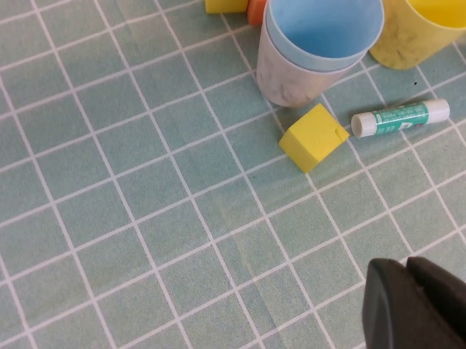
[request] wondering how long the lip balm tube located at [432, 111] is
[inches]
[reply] 3.3 in, roughly.
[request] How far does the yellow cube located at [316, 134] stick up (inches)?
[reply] It's 1.5 in tall.
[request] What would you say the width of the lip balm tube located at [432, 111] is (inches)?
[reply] Looks like 0.7 in.
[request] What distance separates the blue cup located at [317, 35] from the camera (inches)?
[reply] It's roughly 13.7 in from the lens.
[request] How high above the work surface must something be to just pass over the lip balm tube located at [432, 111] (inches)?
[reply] Its top is 0.8 in up.
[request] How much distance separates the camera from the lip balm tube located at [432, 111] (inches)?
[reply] It's roughly 14.7 in from the lens.
